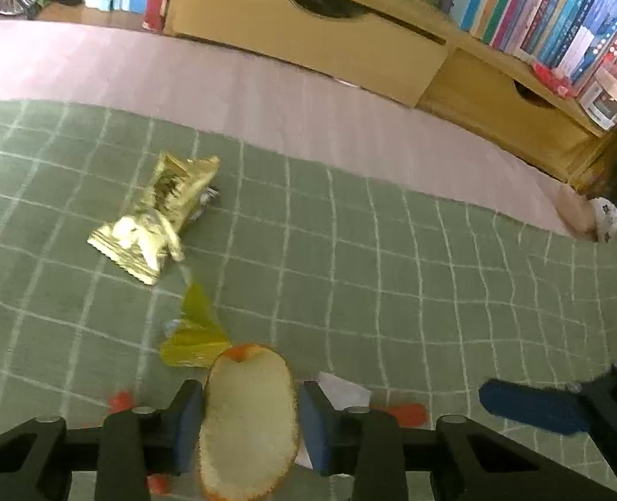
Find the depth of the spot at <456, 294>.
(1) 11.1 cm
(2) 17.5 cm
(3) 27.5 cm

3

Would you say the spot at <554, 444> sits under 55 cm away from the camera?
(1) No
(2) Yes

2

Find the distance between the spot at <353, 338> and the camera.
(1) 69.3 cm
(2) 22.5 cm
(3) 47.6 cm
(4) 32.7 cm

2

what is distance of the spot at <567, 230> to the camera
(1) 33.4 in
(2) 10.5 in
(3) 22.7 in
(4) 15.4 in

4

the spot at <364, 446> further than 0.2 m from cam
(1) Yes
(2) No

2

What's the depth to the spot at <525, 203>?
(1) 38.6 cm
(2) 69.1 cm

1

